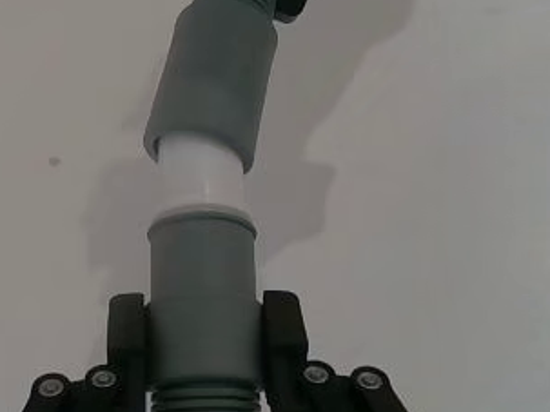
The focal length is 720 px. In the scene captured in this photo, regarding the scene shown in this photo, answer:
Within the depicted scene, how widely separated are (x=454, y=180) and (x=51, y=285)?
167 mm

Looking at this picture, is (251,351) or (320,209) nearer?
(251,351)

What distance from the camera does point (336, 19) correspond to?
1.066ft

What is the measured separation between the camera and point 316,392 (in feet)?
0.454

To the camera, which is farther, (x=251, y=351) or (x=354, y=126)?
(x=354, y=126)

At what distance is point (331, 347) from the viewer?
0.262m

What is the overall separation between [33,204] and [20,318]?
0.184 feet

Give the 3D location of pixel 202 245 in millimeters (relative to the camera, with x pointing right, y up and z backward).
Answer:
(-16, -8, -152)

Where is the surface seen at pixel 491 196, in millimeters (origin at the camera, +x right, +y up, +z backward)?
(83, 3, -290)

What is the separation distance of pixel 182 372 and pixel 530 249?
0.592 feet

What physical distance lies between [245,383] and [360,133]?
0.182m

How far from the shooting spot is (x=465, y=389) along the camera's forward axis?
0.252 m

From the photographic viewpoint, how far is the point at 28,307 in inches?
10.99

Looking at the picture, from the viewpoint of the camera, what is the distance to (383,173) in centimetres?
29.9

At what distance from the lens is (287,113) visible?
313 millimetres

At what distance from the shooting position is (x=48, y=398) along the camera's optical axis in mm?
130

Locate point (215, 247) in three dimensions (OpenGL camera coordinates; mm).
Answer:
(-13, -9, -152)

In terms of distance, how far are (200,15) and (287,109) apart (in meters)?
0.141

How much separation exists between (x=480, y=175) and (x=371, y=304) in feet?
0.228

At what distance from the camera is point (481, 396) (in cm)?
25.1
